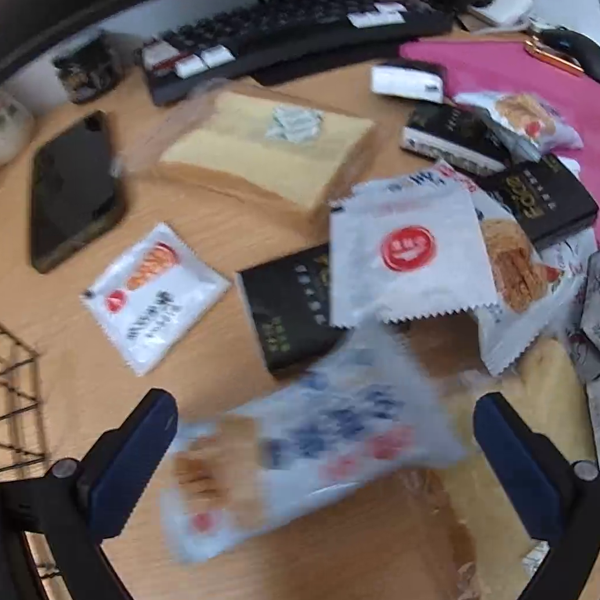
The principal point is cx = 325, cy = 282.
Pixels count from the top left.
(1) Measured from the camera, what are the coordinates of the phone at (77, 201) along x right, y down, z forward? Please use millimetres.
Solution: (-162, -57, 189)
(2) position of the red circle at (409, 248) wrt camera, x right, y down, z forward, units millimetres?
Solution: (34, -16, 138)
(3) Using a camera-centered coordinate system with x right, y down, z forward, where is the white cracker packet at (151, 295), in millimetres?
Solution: (-85, 4, 163)
